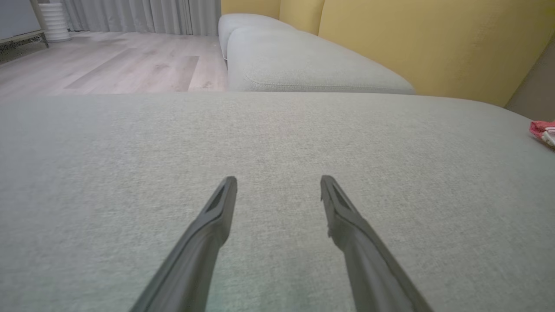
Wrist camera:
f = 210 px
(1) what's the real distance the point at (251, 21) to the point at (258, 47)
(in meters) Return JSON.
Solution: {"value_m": 0.93}
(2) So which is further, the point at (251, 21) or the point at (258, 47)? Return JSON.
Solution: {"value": "point at (251, 21)"}
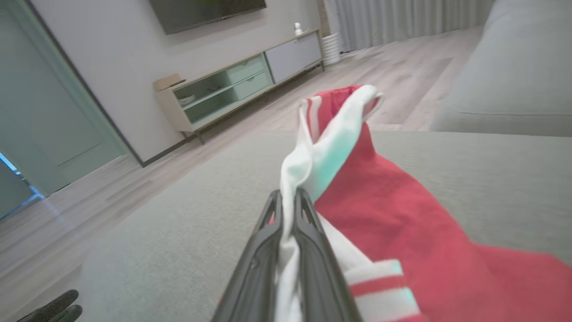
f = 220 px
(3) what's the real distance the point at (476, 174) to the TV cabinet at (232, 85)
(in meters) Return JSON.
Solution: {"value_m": 2.09}
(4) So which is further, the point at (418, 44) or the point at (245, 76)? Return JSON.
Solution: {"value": "point at (418, 44)"}
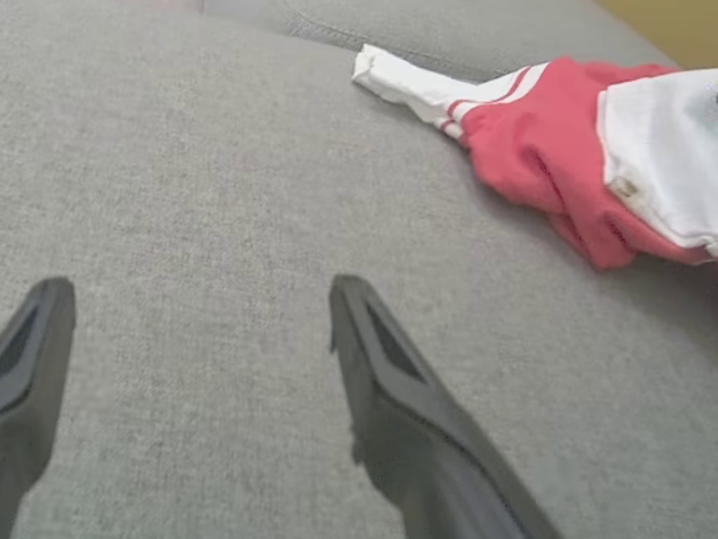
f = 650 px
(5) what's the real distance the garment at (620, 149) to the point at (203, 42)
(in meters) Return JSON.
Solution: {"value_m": 0.20}
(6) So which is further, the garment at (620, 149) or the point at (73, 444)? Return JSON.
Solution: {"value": "garment at (620, 149)"}
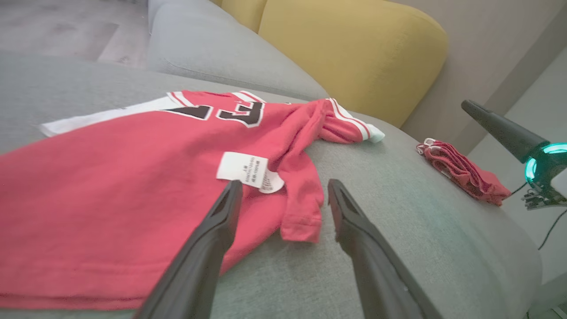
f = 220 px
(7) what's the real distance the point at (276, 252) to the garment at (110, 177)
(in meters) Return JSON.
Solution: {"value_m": 0.11}
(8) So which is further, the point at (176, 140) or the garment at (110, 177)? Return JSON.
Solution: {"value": "point at (176, 140)"}
